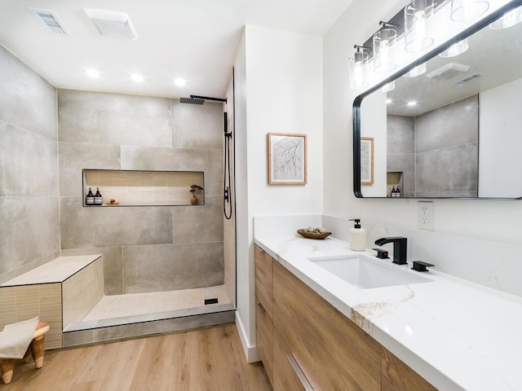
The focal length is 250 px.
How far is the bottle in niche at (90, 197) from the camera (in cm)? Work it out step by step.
Opposite edges: (89, 187), (90, 205)
Real span ≈ 21.6 cm
Span in pixels = √((90 - 89)² + (205 - 187)²) = 18 px
Distance = focal length · real span / span in pixels = 250 · 21.6 / 18 = 300.0 cm
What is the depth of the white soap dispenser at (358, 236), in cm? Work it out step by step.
Opposite edges: (357, 218), (357, 251)
Real span ≈ 18.7 cm
Span in pixels = 251 - 218 = 33 px
Distance = focal length · real span / span in pixels = 250 · 18.7 / 33 = 141.7 cm
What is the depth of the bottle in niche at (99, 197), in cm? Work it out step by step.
Opposite edges: (98, 187), (98, 205)
Real span ≈ 21.5 cm
Span in pixels = 205 - 187 = 18 px
Distance = focal length · real span / span in pixels = 250 · 21.5 / 18 = 298.6 cm
